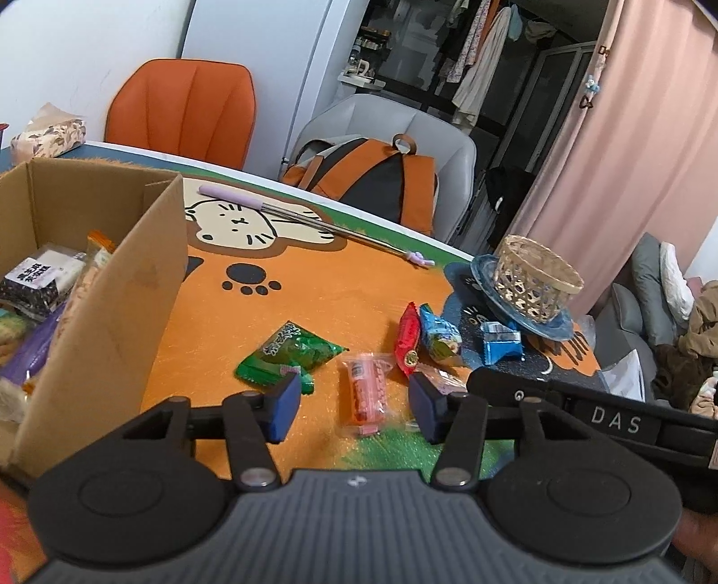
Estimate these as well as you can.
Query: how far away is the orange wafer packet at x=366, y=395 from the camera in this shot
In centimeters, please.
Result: Somewhere near 20.8 centimeters.
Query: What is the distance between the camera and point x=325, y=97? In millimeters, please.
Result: I'd estimate 1035 millimeters.
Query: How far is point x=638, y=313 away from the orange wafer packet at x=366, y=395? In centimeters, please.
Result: My estimate is 196.7 centimeters.
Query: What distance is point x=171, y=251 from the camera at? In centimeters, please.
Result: About 18.5 centimeters.
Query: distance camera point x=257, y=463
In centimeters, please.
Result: 6.3 centimeters from the camera.
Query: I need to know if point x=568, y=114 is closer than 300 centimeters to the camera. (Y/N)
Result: Y
